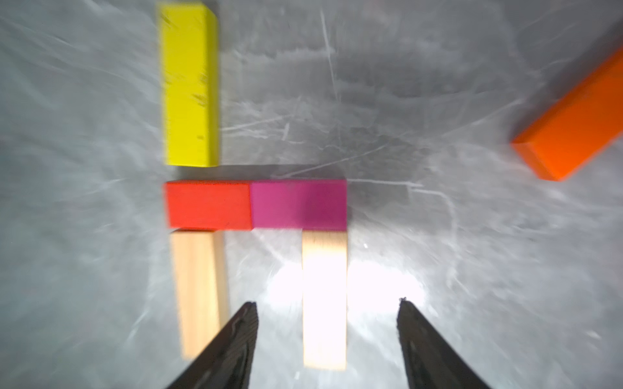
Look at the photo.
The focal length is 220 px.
Q1. Which way is the red block @ (204, 204), left or right of the gripper jaws?
A1. Left.

Q2. The gripper should point straight at the pink block @ (306, 204). How far must it move in each in-plane direction, in centimetres? A rough figure will do. Say it as you would aloud.
A2. One centimetre left, then two centimetres up.

Q3. Should the hand be moved left or right to match up with the yellow block @ (189, 25)?
A3. Left.

Q4. How should I move, left or right, to get my gripper in line with the orange block @ (569, 149)?
A4. Right.

Q5. by how far is the orange block @ (569, 149) above or below the gripper axis in the wrist cam image
[centimetres] A rough figure will do. Say it as you would aloud.
A5. Five centimetres up.

Q6. How far apart are the jaw tips and the plain wooden plank @ (325, 245), in centimetres? A rough figure will do. Say it as you would aloud.
A6. Five centimetres.

